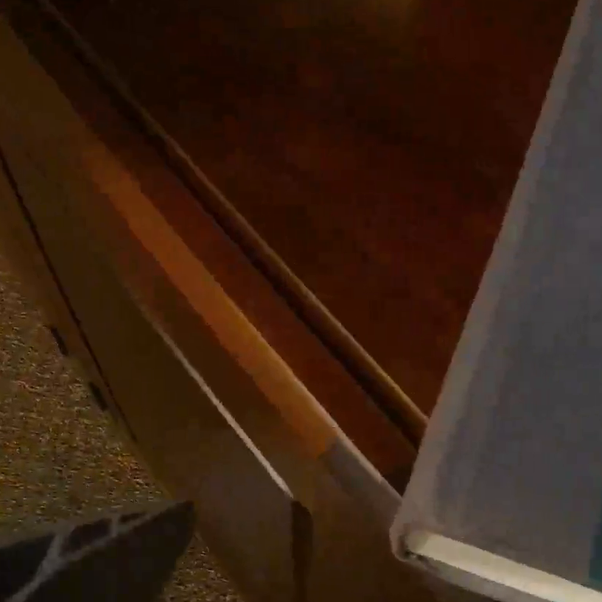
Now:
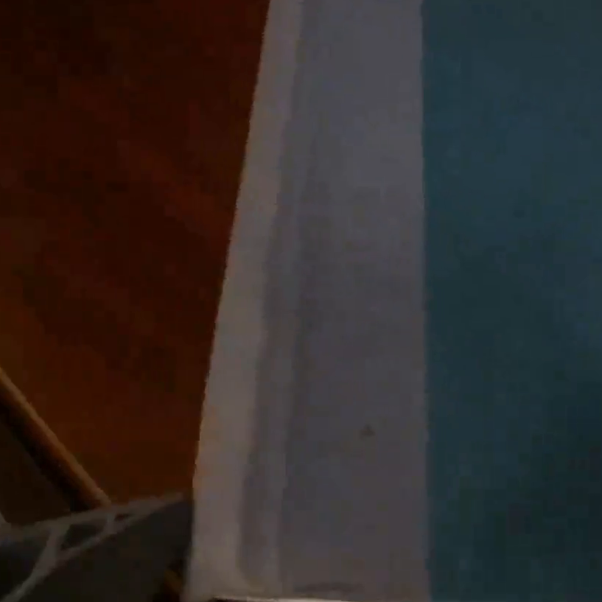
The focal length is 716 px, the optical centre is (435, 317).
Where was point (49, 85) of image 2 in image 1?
[449, 219]
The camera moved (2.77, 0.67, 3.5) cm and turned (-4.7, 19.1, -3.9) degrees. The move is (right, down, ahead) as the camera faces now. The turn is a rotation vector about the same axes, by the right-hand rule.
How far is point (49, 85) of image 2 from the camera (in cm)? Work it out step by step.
Same point in image 1: (449, 219)
Lens distortion: too large to triangulate
Depth ≈ 15.4 cm
